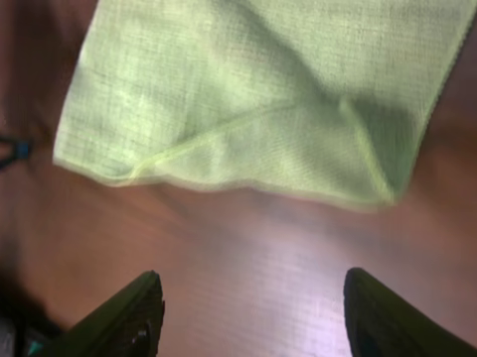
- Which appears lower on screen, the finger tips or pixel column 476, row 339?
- Pixel column 476, row 339.
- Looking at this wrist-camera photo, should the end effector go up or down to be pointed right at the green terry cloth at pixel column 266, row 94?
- Up.
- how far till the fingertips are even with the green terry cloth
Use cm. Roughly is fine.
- 13 cm.
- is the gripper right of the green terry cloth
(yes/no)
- No.
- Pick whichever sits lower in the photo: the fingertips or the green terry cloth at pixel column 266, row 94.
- The fingertips.
